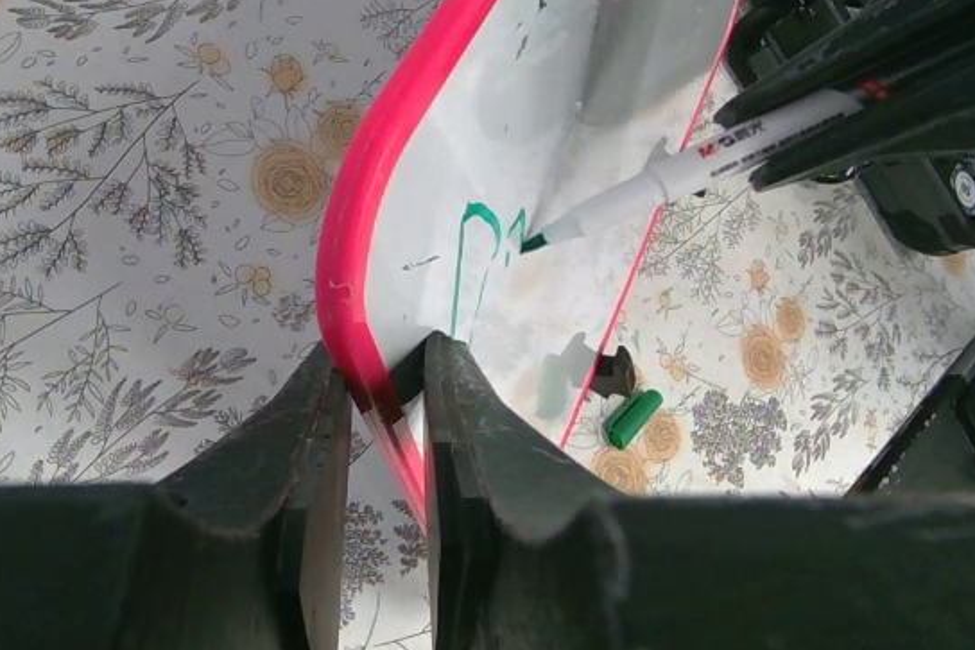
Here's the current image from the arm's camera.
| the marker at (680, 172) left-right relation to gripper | Right |
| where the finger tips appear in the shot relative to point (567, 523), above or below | Above |
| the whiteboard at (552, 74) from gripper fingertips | 69mm |
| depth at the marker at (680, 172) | 174mm |
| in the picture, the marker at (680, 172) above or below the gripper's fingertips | Above |
